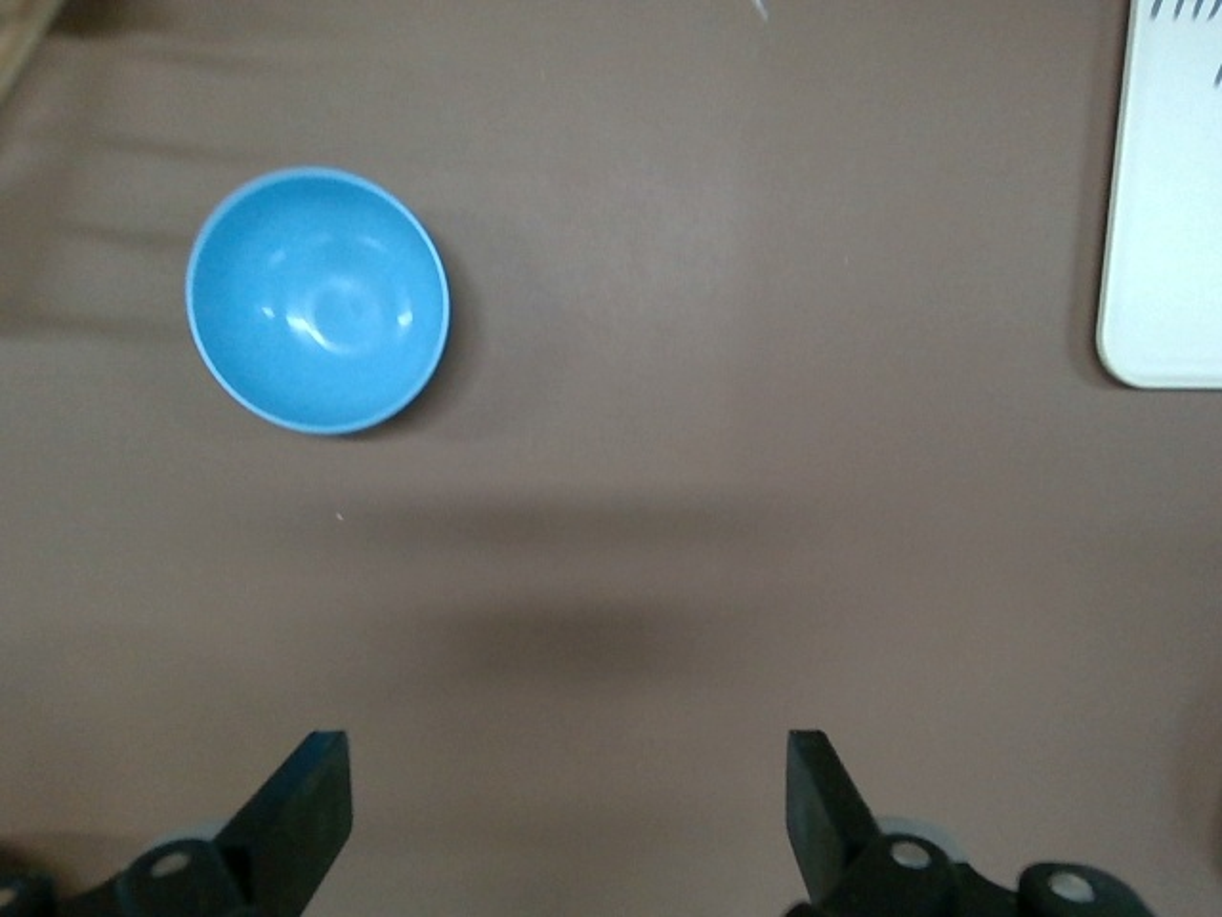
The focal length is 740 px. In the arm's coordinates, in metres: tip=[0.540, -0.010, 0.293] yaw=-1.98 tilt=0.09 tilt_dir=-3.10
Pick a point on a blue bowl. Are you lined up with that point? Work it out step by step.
Blue bowl: at (319, 302)
Going straight down, the gripper lands at: (581, 487)
Offset right in the image ≈ -0.146 m
Offset up in the image ≈ 0.115 m
Image right, in the arm's axes = (cos(yaw), sin(yaw)) = (cos(-1.98), sin(-1.98)) = (-0.398, -0.917)
Image up, in the arm's axes = (-sin(yaw), cos(yaw)) = (0.917, -0.398)
Move = offset right × image right + offset up × image up = -0.146 × (-0.398, -0.917) + 0.115 × (0.917, -0.398) = (0.164, 0.088) m
New position = tip + move = (0.540, -0.010) + (0.164, 0.088) = (0.704, 0.078) m
Distance to move = √(0.164² + 0.088²) = 0.186 m
Lined up (within 0.02 m)? 0.186 ≥ 0.02, so no
